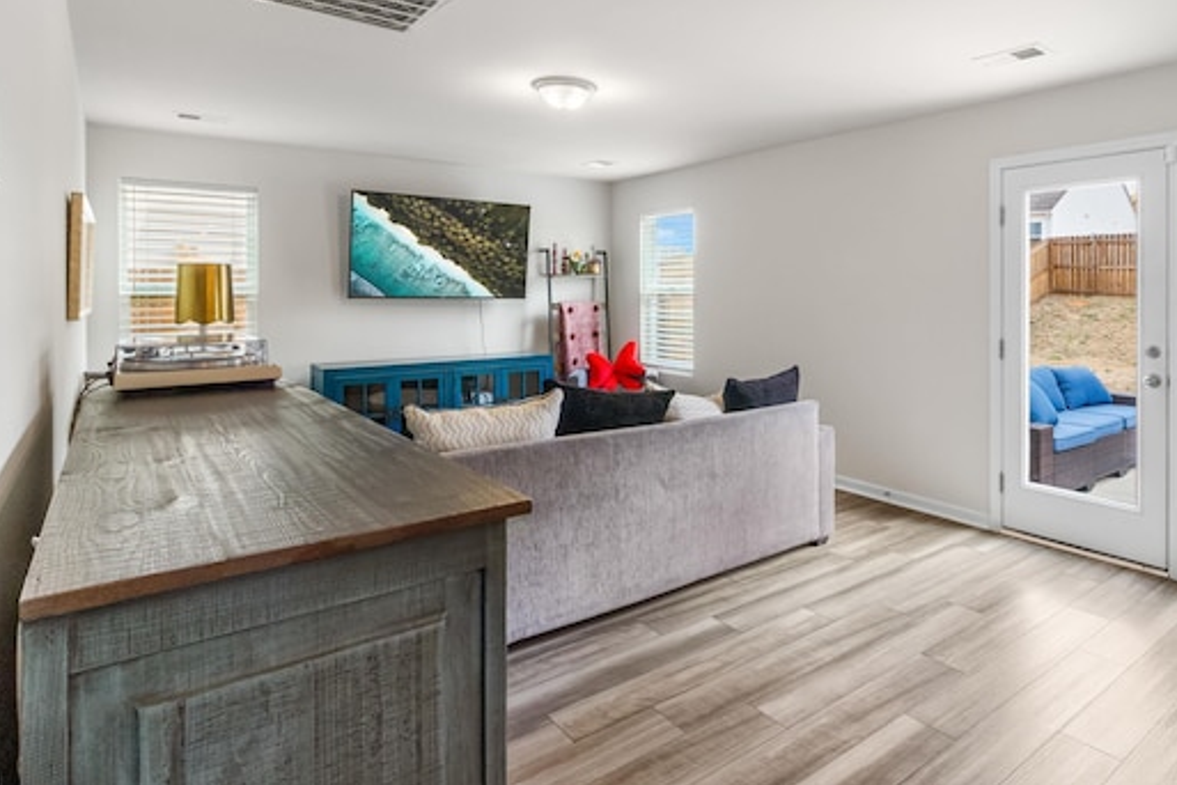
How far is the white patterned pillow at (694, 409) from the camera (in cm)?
342.4
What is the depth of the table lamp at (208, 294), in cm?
278.5
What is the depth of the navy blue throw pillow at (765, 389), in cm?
364.2
